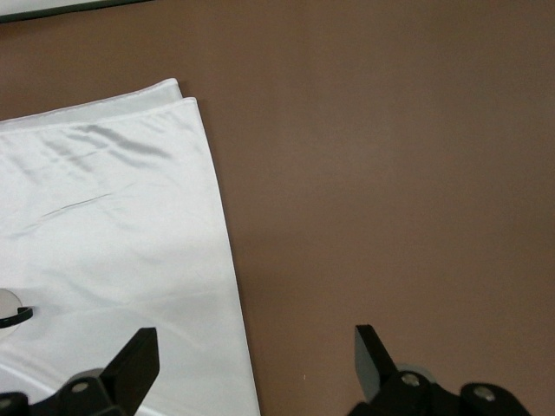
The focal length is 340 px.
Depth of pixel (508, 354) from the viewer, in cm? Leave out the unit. 60.2
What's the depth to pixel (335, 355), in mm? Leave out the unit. 608
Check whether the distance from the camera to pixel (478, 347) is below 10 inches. no
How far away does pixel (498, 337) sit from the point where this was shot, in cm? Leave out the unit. 60.1
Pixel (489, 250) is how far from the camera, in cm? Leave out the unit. 59.2
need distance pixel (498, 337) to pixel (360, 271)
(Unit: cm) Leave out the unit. 27.9
